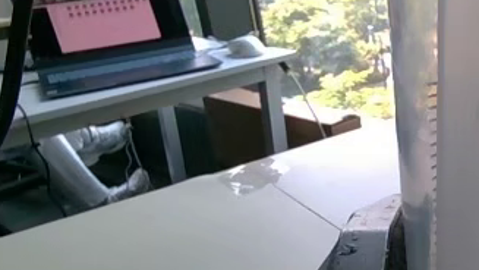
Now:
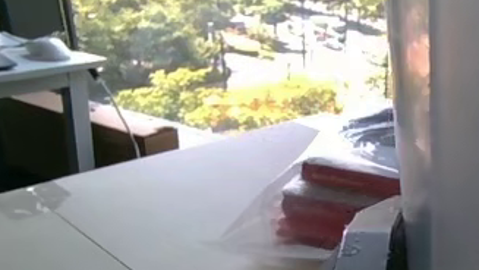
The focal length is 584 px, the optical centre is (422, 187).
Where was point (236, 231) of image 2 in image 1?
hidden
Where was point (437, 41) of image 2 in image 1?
moved
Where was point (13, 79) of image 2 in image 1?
[220, 76]
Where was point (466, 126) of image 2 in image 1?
moved
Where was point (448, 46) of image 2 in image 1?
moved
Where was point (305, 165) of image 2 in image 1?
out of view
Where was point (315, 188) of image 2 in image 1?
out of view
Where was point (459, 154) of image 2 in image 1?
moved
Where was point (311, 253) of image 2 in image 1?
out of view
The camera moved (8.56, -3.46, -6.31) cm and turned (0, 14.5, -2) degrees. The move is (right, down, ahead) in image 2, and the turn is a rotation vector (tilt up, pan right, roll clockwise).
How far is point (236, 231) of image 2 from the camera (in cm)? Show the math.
Match in image 1: hidden, so can't triangulate
Depth: about 51.8 cm
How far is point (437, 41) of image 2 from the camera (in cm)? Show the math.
Match in image 1: it moved, so can't triangulate
Depth: about 6.8 cm
